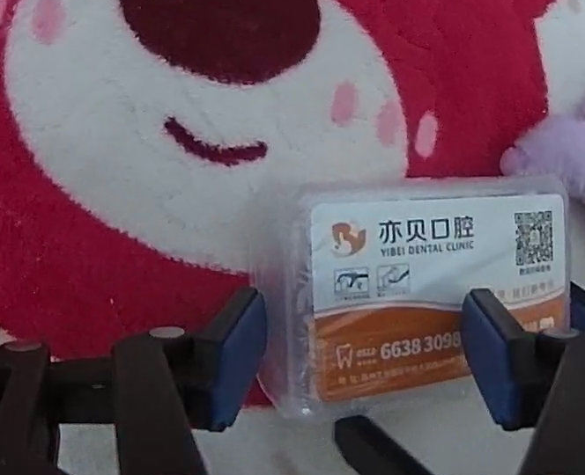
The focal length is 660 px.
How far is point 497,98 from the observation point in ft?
0.624

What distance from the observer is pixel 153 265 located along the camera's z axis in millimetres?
156

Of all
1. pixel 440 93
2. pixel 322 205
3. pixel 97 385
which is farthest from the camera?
pixel 440 93

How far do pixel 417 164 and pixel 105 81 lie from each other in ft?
0.287

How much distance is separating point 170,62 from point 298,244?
2.14 inches

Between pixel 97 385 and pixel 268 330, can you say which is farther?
pixel 268 330

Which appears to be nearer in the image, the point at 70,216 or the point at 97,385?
the point at 97,385

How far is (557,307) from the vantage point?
0.166 metres

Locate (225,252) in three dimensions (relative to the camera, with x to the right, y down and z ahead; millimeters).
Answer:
(-16, 4, 162)

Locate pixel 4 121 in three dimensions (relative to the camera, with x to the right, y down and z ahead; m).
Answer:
(-0.067, -0.025, 0.141)

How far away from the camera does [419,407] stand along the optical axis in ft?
0.608

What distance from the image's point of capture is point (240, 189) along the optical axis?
163mm

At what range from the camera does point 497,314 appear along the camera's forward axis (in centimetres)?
12.7

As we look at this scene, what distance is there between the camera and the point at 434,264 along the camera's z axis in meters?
0.152

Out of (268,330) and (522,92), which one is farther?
(522,92)

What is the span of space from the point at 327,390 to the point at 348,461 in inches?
1.39

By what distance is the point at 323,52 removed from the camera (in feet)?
0.551

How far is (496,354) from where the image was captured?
11.7 cm

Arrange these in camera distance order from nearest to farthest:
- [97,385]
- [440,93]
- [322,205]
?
[97,385] → [322,205] → [440,93]

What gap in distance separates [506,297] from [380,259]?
0.037 m

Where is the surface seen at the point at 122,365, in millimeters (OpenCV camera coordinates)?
(-26, 20, 95)

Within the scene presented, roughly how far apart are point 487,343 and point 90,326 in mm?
89

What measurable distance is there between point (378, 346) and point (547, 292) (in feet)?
0.167
